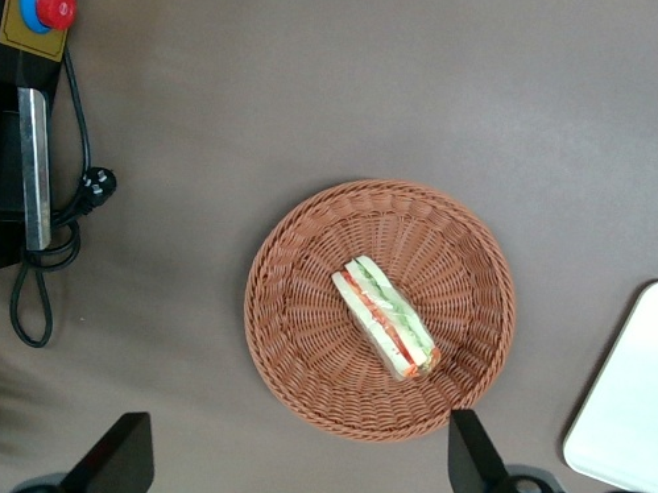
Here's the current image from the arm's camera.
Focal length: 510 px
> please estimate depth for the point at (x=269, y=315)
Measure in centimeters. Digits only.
57.7
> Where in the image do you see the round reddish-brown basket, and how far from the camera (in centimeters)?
(x=296, y=360), 59.8 cm
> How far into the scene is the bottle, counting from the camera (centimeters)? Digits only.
Not found
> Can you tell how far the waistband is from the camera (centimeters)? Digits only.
Can't see any waistband
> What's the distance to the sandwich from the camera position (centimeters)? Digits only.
50.8
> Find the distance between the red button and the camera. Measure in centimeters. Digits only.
49.3
